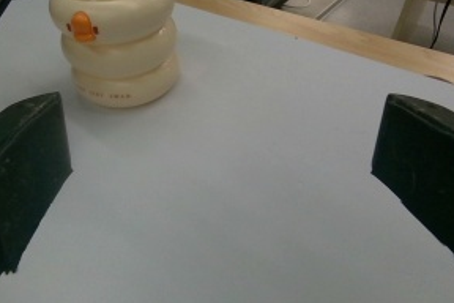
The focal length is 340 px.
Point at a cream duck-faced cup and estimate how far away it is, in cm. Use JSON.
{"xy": [111, 3], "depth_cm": 25.1}
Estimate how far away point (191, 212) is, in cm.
23.2
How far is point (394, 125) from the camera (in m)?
0.089
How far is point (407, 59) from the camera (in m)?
0.399
